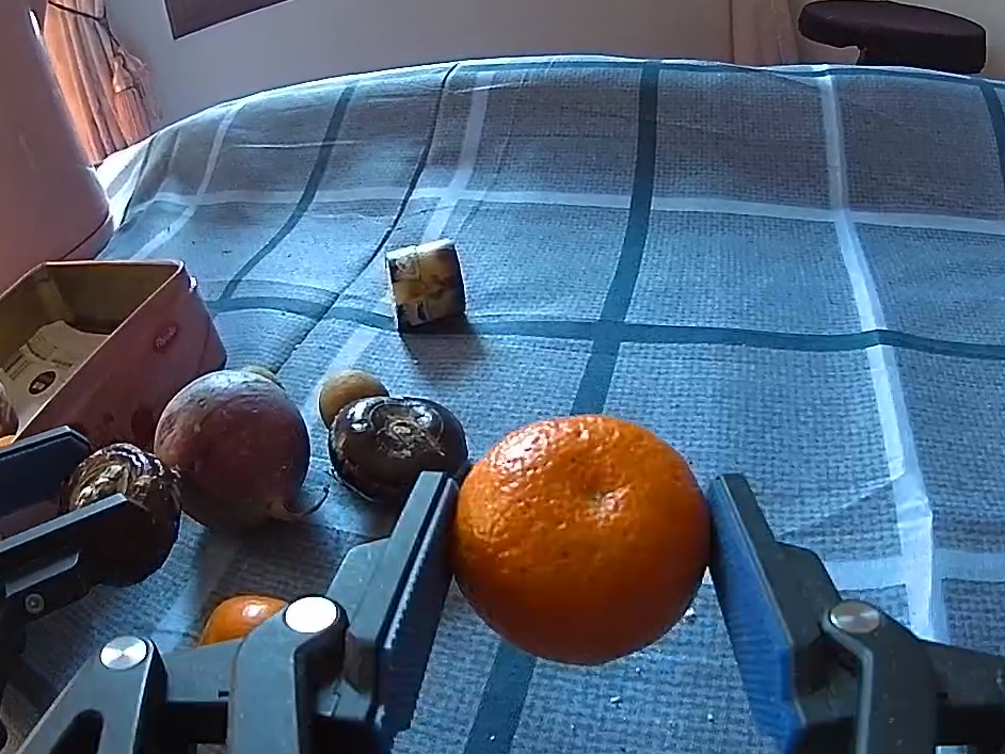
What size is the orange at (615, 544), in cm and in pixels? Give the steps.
True size ≈ 4.3 cm
Edges: (455, 515), (707, 562)
Size in pixels = √((707 − 455)² + (562 − 515)²) = 256 px
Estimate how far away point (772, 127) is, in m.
0.337
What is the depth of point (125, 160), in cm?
47.7
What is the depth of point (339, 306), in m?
0.291
